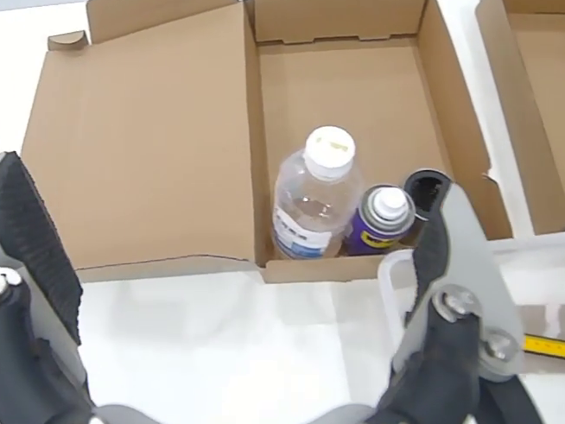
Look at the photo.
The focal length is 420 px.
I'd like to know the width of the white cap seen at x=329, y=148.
Approximately 0.030 m.
